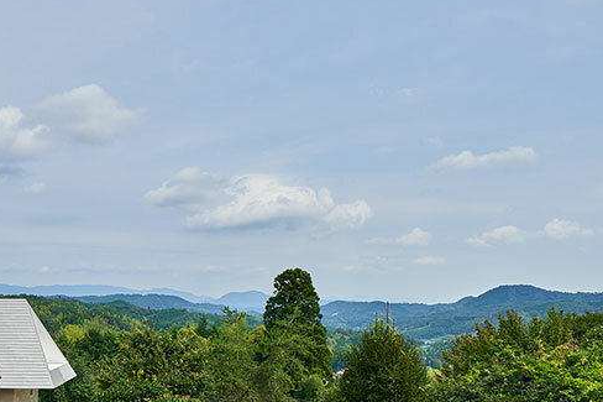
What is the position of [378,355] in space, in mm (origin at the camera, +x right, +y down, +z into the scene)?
(1356, 2769, 10422)

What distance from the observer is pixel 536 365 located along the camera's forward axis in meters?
10.3

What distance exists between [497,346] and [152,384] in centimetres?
791

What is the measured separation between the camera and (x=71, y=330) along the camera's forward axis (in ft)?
150

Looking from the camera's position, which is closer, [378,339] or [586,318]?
[378,339]

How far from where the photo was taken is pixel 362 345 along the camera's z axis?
417 inches

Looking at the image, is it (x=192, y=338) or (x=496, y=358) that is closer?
(x=496, y=358)

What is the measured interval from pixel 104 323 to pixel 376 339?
51594 millimetres

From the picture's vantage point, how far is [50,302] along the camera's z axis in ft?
202

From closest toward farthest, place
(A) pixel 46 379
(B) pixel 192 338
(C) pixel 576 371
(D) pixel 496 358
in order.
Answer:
(C) pixel 576 371 → (D) pixel 496 358 → (B) pixel 192 338 → (A) pixel 46 379

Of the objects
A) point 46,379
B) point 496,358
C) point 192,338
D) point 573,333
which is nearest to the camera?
point 496,358

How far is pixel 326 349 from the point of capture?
31390 millimetres

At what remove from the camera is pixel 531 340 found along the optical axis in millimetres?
13990

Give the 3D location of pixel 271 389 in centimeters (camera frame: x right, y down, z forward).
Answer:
(-93, 575, 1745)

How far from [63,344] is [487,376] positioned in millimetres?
30983

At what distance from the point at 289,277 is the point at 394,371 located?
22230 mm

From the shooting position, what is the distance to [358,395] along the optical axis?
10.2m

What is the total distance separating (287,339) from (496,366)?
7916 millimetres

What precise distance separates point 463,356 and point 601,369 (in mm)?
5558

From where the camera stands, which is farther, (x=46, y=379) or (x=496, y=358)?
(x=46, y=379)

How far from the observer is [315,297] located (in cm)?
3240

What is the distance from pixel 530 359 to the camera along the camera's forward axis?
10925mm

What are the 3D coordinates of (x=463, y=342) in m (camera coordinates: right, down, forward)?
(4.52, 4.00, 16.71)
